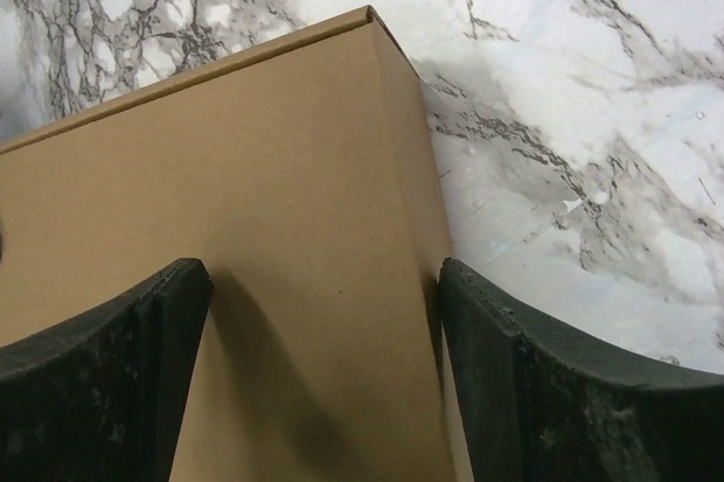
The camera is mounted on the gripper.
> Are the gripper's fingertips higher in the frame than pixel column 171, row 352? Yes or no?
Yes
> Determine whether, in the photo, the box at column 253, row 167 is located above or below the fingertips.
Above
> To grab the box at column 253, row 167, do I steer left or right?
Left
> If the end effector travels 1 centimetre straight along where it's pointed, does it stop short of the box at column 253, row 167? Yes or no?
Yes
